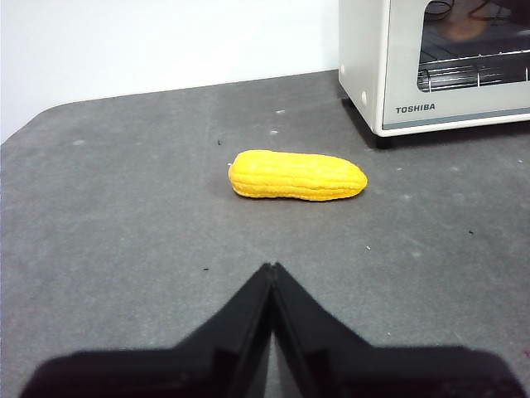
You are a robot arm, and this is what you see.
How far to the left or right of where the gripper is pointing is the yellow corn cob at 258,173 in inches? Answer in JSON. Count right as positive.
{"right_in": -0.5}

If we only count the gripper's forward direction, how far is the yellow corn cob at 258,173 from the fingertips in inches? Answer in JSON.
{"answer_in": 9.6}

